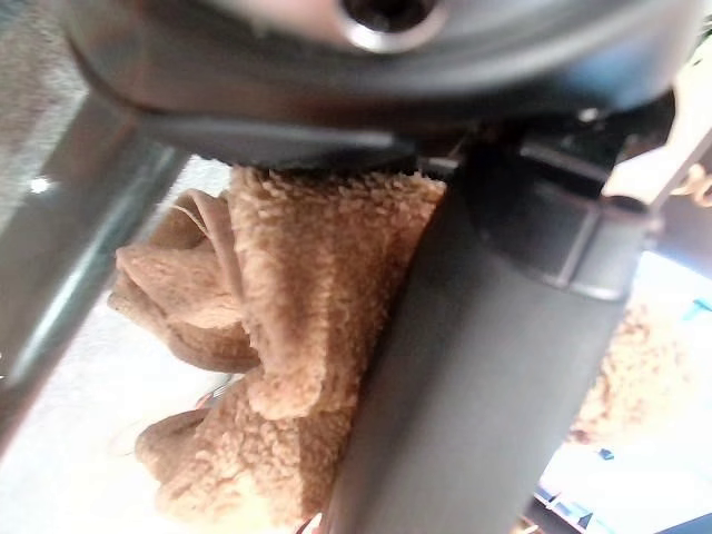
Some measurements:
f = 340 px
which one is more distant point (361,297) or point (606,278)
Point (361,297)
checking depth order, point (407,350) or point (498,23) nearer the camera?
Point (498,23)
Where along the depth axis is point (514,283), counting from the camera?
0.062 meters
